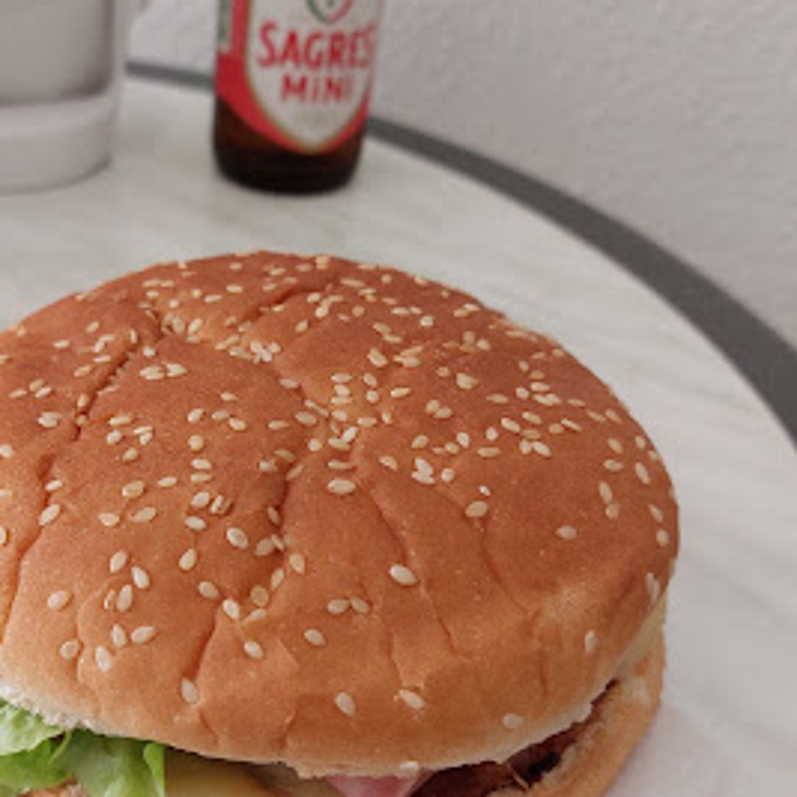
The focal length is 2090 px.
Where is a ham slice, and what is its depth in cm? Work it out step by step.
Position in the image: (377, 792)
Edges: (332, 786), (431, 774)
Size in the image = sqrt((431 - 332)^2 + (786 - 774)^2) = 100 px
Physical size: about 1.8 cm
Depth = focal length * physical size / size in the image = 2090 * 1.8 / 100 = 37.6 cm
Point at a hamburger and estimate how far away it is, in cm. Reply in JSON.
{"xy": [299, 565], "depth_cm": 37.5}
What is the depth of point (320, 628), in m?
0.366
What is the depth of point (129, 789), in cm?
37.3
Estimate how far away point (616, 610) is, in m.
0.382
